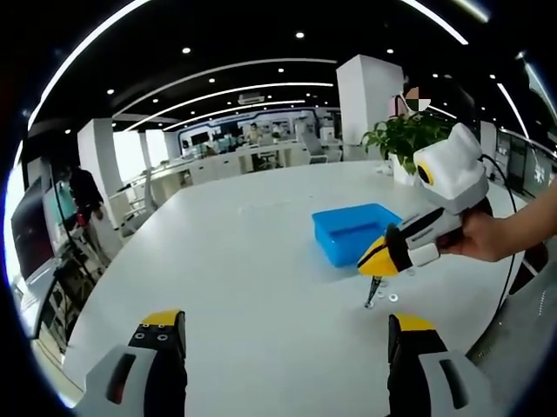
Q1. Which is the far one, the surface at (197, 166) or the surface at (231, 205)?
[a] the surface at (197, 166) [b] the surface at (231, 205)
A1. a

Q2. Which is the far one, the surface at (413, 304) or the surface at (305, 101)?
[a] the surface at (305, 101) [b] the surface at (413, 304)
A2. a

Q3. Which is the far one, the surface at (289, 125) or the surface at (437, 290)?
[a] the surface at (289, 125) [b] the surface at (437, 290)
A3. a

Q4. In three-dimensional space, how far apart are the surface at (305, 101) and the surface at (197, 166)?
[a] 420.4 centimeters [b] 198.4 centimeters
A4. a

